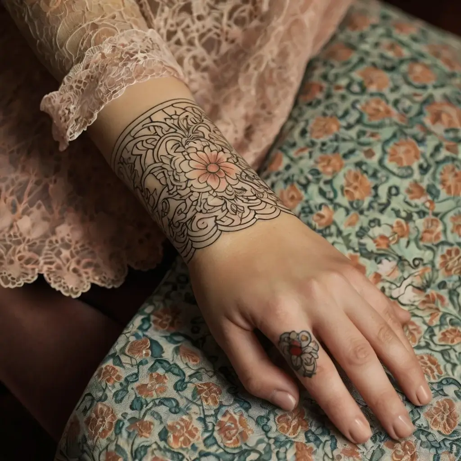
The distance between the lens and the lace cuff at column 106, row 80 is 42.5 cm.
